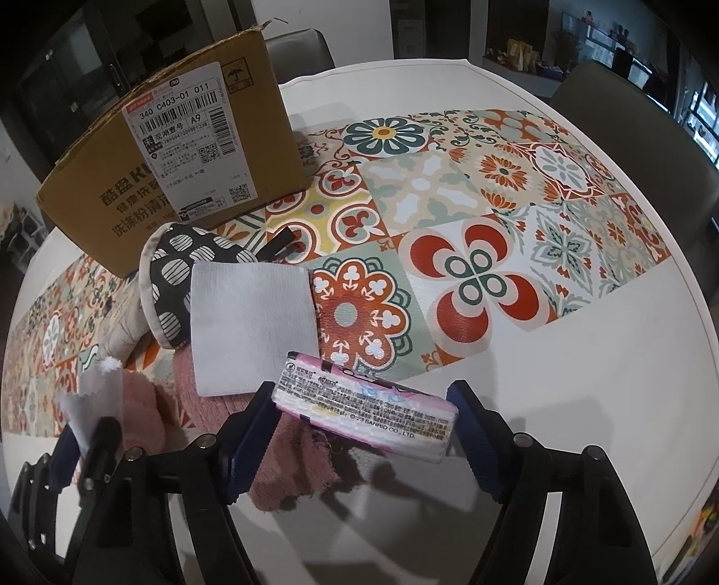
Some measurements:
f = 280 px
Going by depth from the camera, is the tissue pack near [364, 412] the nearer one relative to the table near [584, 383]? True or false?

True

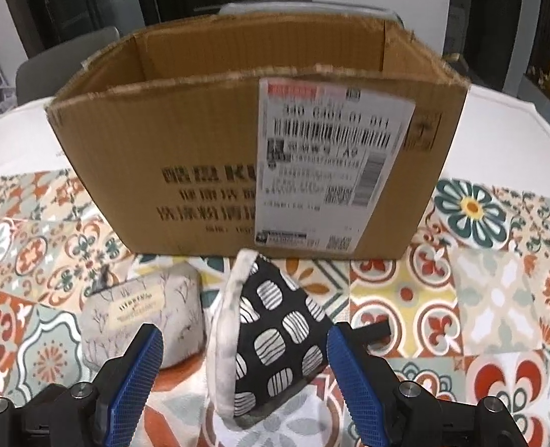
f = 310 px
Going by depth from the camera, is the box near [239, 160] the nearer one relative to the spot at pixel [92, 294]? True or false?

True

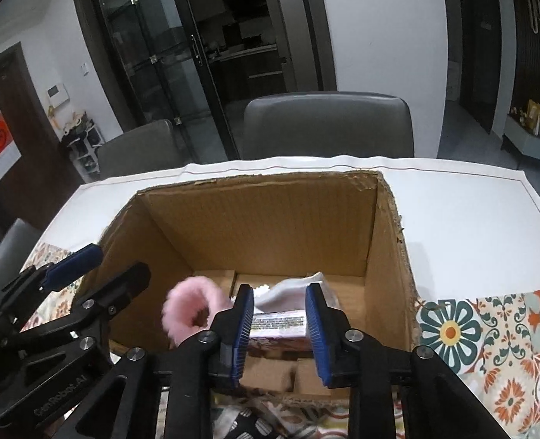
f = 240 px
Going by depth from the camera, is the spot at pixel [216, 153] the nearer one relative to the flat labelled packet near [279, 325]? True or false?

False

